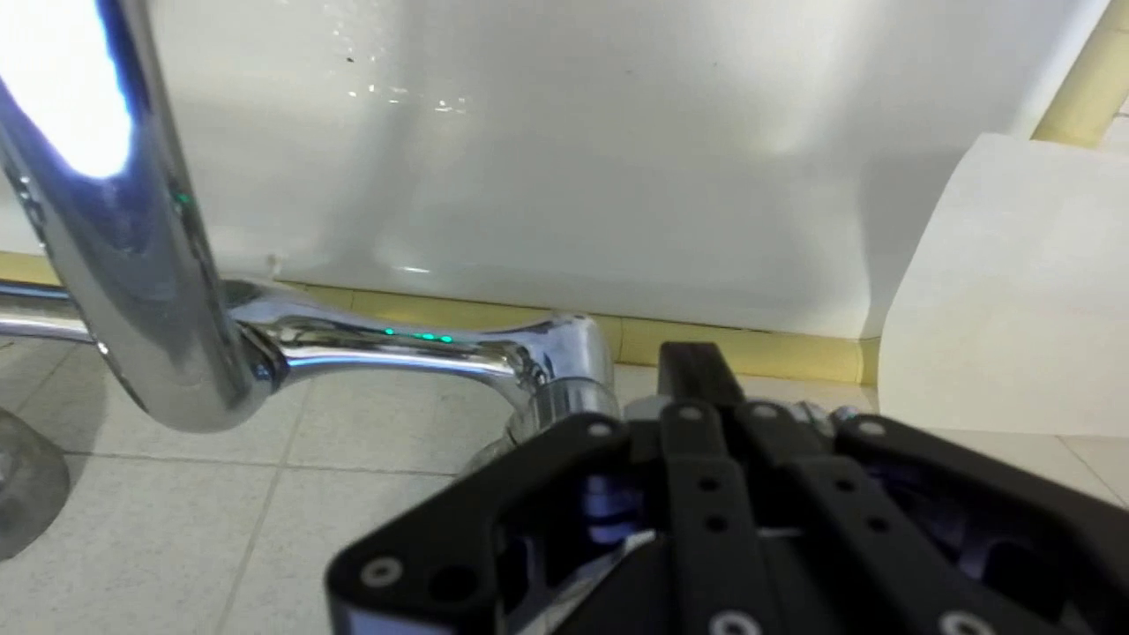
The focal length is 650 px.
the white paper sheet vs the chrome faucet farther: The white paper sheet
